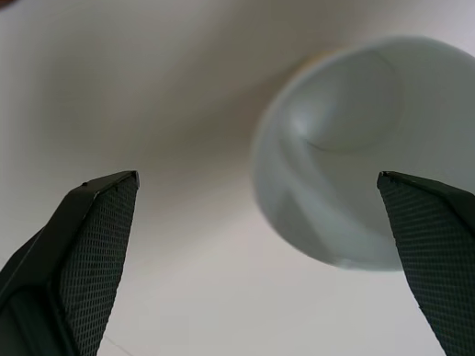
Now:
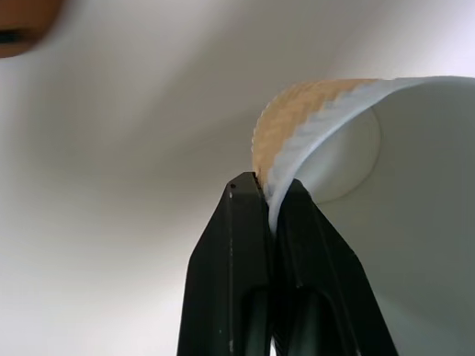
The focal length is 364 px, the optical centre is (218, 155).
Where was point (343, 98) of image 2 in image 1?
moved
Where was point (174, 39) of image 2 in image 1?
out of view
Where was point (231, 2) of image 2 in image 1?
out of view
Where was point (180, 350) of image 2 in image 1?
on the gripper
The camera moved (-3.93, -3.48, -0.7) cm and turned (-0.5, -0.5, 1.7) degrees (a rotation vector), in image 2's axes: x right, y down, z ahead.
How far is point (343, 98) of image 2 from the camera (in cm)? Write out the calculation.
In image 1: it moved, so can't triangulate
Estimated depth ≈ 7.1 cm
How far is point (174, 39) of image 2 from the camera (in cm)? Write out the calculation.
In image 1: out of view, so can't triangulate
Estimated depth ≈ 19.9 cm
